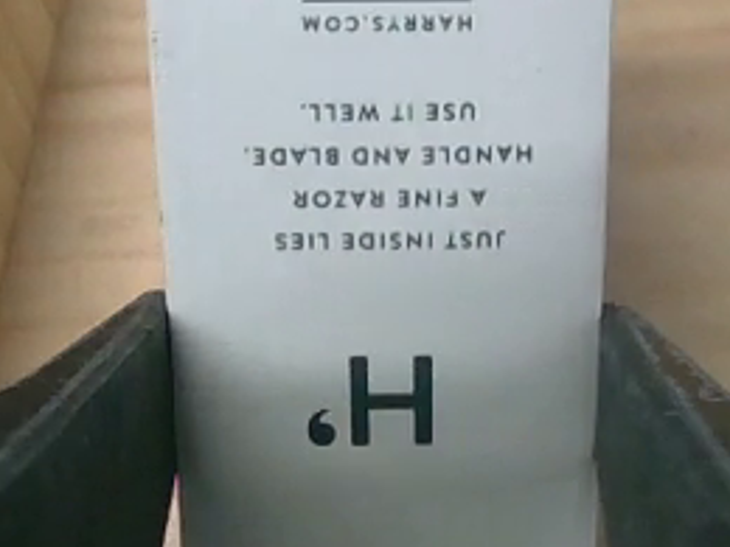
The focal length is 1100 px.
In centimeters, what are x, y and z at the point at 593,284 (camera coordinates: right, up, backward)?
(2.8, -0.1, -13.5)

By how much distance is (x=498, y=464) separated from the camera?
14.1 cm

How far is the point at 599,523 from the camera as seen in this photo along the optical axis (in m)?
0.140

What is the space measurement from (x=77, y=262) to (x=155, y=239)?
0.052ft

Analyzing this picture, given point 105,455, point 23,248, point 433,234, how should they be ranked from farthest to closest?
point 23,248, point 433,234, point 105,455

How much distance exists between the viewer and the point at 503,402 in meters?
0.138

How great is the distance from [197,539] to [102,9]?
0.156 meters

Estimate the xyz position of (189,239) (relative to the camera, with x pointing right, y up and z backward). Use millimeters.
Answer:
(-21, 4, -134)

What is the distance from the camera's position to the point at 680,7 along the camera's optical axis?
0.246 metres

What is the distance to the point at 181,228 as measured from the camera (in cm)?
13.4

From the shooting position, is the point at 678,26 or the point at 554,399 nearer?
the point at 554,399

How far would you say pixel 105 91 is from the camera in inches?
9.65

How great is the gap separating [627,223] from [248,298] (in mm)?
105

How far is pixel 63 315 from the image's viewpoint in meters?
0.215

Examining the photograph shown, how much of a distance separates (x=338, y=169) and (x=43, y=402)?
4.4 centimetres

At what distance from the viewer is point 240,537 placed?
0.143 meters

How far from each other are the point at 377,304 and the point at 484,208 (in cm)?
1.7

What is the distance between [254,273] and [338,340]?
13mm

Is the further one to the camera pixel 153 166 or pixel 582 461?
pixel 153 166

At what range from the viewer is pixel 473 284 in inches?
5.30

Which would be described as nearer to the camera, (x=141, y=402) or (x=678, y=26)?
(x=141, y=402)

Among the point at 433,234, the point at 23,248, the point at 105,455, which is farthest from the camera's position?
the point at 23,248

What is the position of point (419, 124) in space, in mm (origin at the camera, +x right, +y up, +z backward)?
(7, 18, -129)
